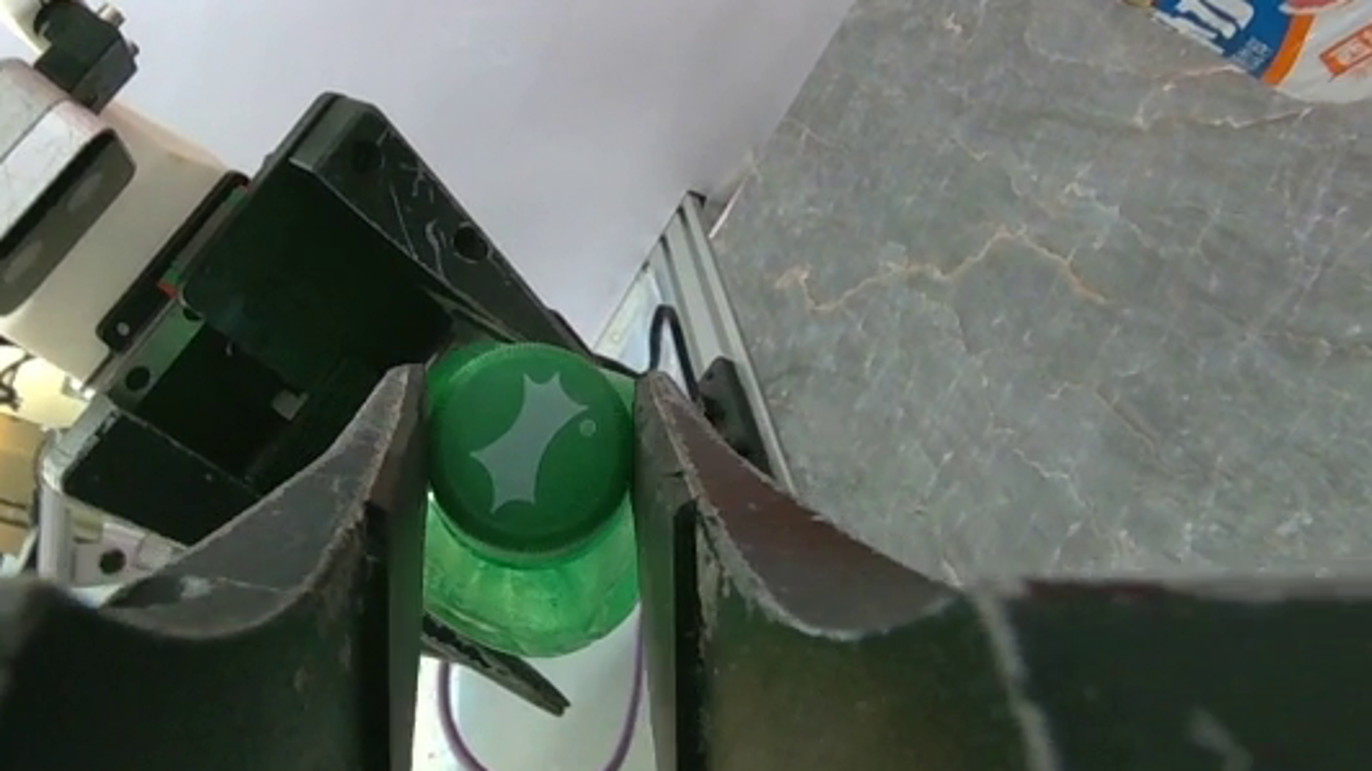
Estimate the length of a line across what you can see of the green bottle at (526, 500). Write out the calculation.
Physical span: about 2.7 cm
Endpoints: (431, 500), (627, 500)
Span in pixels = 627 - 431 = 196 px
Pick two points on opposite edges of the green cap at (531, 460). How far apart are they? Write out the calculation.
Physical span: about 2.9 cm
Endpoints: (528, 343), (534, 555)
Span in pixels = sqrt((534 - 528)^2 + (555 - 343)^2) = 212 px
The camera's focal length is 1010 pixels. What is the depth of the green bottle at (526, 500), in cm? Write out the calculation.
Depth = focal length * physical span / span in pixels = 1010 * 2.7 / 196 = 13.9 cm
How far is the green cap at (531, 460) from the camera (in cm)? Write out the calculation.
Depth = focal length * physical span / span in pixels = 1010 * 2.9 / 212 = 13.8 cm
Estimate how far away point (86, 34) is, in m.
0.196
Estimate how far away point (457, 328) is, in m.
0.266
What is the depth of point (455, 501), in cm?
13.7
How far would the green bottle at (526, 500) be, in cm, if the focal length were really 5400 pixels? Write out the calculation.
Depth = focal length * physical span / span in pixels = 5400 * 2.7 / 196 = 74.4 cm
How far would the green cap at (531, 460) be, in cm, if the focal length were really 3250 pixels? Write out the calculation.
Depth = focal length * physical span / span in pixels = 3250 * 2.9 / 212 = 44.5 cm
